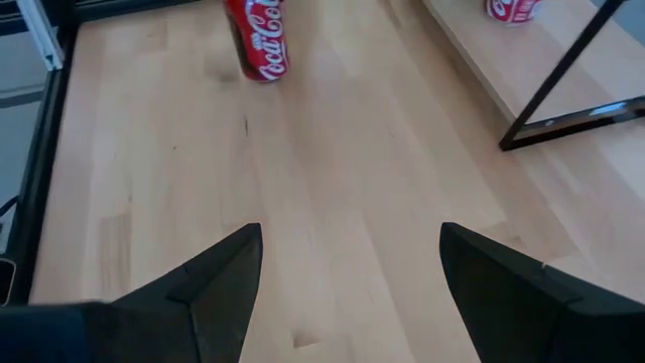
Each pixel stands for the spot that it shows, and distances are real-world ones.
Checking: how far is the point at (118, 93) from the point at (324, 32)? 0.30 meters
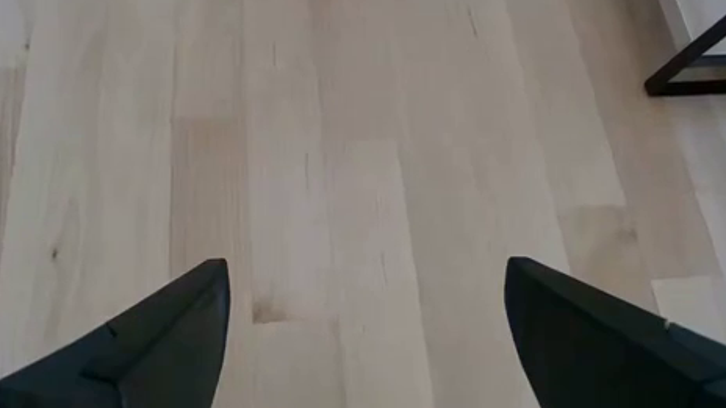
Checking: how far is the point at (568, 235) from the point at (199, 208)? 0.22 meters
